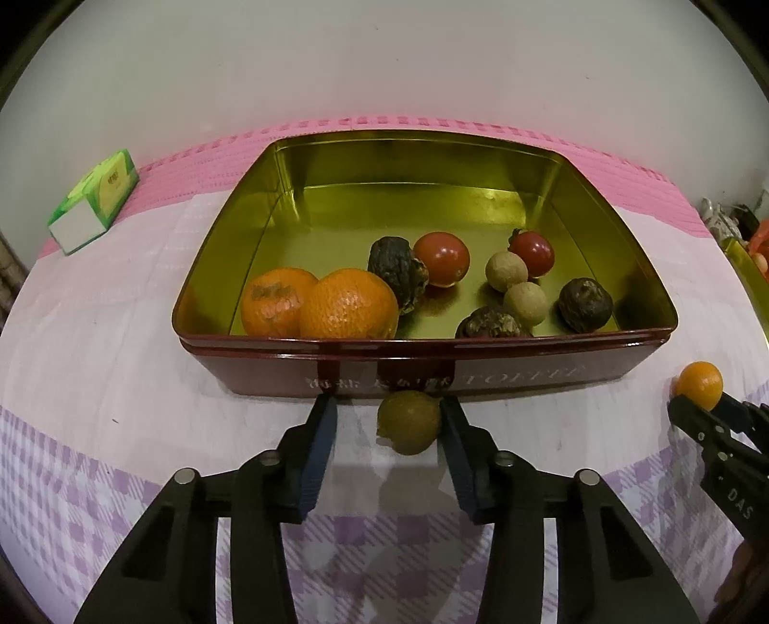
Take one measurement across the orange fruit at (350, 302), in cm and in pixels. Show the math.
Real size: about 3.3 cm
Opposite edges: (305, 302), (397, 304)
Size in pixels = sqrt((397 - 305)^2 + (304 - 302)^2) = 92 px
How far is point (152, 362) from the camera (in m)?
0.134
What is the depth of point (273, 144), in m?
0.178
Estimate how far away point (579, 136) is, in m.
0.305
